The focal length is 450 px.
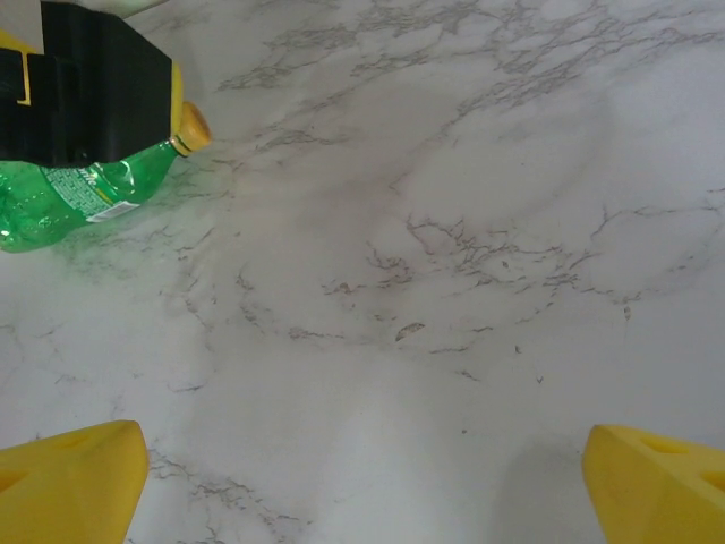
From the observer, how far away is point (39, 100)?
175 mm

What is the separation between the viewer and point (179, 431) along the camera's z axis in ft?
0.735

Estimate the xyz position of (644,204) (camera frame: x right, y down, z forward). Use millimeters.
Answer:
(127, -32, 199)

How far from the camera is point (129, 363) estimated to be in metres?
0.254

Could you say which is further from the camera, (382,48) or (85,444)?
(382,48)

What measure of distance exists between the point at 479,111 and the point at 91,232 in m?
0.279

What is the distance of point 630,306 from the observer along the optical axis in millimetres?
182

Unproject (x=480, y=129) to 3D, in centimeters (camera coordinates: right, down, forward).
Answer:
(6.6, -8.1, 24.7)

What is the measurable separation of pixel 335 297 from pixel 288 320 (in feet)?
0.091

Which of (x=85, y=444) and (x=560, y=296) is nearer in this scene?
(x=85, y=444)

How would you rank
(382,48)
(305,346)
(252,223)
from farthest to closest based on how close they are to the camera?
1. (382,48)
2. (252,223)
3. (305,346)

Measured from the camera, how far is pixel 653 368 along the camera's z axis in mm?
169

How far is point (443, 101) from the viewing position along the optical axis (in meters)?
0.265

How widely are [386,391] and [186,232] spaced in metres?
0.172

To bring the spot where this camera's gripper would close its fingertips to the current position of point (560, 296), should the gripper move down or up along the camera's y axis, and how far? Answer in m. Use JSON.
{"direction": "up", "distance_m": 0.027}

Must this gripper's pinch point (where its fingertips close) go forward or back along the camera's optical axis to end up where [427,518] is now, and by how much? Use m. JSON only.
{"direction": "forward", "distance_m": 0.079}

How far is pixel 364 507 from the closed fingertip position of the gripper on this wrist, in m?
0.105

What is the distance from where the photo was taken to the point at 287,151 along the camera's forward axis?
291mm

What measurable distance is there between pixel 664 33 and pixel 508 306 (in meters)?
0.177

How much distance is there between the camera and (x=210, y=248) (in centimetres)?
27.4

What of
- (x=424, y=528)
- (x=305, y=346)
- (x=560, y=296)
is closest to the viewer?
(x=424, y=528)

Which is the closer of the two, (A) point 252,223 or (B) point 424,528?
(B) point 424,528

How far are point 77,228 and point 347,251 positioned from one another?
22.2 cm

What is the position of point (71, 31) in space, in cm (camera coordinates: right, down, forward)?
(-11.2, -9.5, 17.1)

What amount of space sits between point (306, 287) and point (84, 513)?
0.168 metres

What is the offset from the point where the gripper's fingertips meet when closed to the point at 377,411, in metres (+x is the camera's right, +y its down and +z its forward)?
(0.006, 0.024, 0.103)

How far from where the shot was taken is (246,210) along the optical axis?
0.278 m
